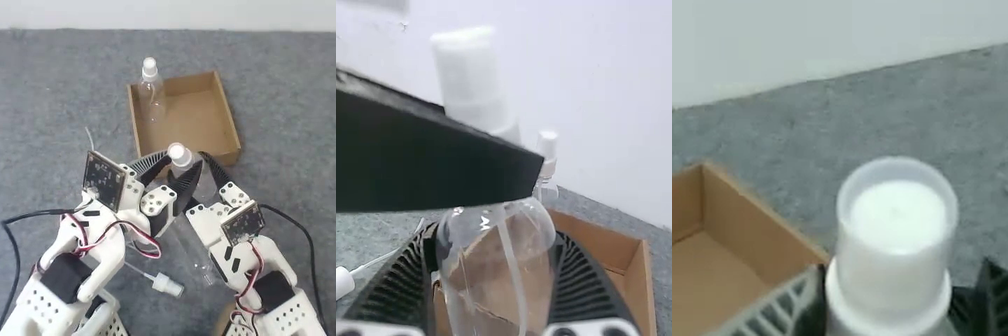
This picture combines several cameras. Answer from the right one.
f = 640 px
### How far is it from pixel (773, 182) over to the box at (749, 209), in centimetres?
10 cm

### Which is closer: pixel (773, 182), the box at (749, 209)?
the box at (749, 209)

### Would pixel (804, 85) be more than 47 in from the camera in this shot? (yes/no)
no

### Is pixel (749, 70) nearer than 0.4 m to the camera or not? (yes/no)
no

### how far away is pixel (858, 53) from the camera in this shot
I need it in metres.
0.61 m

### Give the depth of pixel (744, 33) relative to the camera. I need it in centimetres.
53 cm

